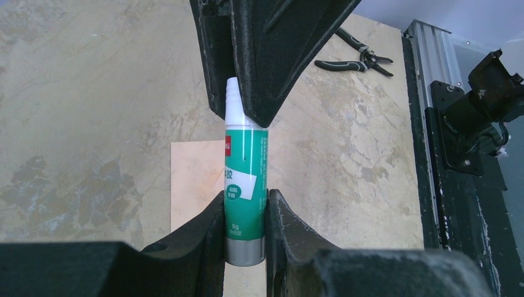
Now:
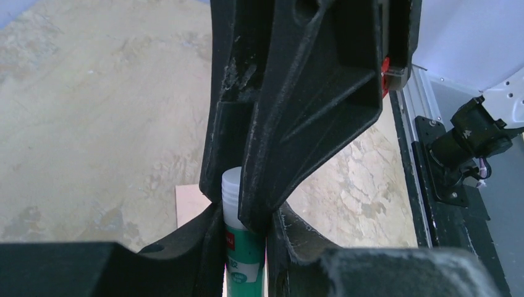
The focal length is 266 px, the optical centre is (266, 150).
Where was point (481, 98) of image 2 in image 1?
[499, 51]
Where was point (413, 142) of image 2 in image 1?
[427, 108]
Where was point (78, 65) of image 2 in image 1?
[83, 28]
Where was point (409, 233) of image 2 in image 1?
[412, 199]
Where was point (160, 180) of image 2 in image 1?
[157, 137]
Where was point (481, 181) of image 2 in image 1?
[502, 150]
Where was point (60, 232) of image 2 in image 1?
[63, 180]
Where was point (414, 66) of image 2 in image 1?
[437, 29]
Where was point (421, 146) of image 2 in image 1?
[434, 113]
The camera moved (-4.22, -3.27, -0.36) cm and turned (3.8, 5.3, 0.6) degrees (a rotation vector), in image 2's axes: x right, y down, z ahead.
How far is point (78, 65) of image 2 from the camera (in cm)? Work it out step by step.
In image 1: (83, 28)
Lens distortion: small
Corrected for the turn = (83, 28) rotated by (-3.8, -5.3, -0.6) degrees = (49, 43)
Shift in x = 49 − 78 = -29 px
Pixels from centre = 49 − 266 = -217 px
Depth = (focal length × move right − pixels from centre × move ahead) ÷ shift = (266 × (-4.22) − (-217) × (-0.36)) ÷ (-29) = (-1122.52 − 78.12) ÷ (-29) = -1200.64 ÷ (-29) = 41.4 cm
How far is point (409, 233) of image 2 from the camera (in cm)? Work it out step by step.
In image 1: (412, 199)
Lens distortion: small
Corrected for the turn = (412, 199) rotated by (-3.8, -5.3, -0.6) degrees = (384, 213)
Shift in x = 384 − 409 = -25 px
Pixels from centre = 384 − 266 = 118 px
Depth = (focal length × move right − pixels from centre × move ahead) ÷ shift = (266 × (-4.22) − 118 × (-0.36)) ÷ (-25) = (-1122.52 − (-42.48)) ÷ (-25) = -1080.04 ÷ (-25) = 43.2 cm
